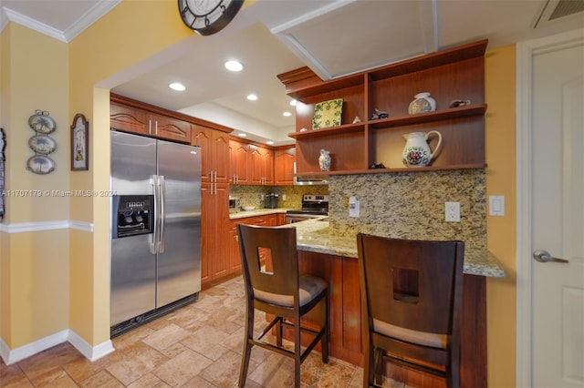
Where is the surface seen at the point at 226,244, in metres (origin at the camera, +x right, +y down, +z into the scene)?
(-0.94, 0.73, 3.56)

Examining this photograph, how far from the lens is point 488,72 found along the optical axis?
1476 millimetres

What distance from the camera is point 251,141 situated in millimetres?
4449

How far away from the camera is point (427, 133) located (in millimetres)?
1641

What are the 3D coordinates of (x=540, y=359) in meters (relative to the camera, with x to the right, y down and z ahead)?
(1.37, 0.91, 1.36)

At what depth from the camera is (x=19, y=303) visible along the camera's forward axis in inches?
73.9

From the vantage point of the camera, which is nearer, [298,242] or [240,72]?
[298,242]

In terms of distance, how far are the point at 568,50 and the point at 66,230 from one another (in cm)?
364

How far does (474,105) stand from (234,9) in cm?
139

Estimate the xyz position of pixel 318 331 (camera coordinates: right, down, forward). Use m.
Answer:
(0.20, 1.04, 1.88)

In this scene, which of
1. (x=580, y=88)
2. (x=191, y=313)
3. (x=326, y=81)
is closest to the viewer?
(x=580, y=88)

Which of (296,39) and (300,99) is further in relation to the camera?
(300,99)

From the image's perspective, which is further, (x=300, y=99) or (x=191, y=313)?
(x=191, y=313)

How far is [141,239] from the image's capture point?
244 centimetres

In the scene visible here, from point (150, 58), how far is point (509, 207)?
7.65ft

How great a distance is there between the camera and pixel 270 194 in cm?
536

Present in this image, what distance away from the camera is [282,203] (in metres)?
5.32

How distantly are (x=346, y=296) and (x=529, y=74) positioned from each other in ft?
5.62

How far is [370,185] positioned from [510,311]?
109 cm

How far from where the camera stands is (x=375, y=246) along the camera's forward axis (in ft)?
3.63

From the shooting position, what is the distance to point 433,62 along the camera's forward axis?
1.57 metres

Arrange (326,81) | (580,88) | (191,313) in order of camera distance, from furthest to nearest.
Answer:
1. (191,313)
2. (326,81)
3. (580,88)

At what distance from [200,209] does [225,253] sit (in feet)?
2.85
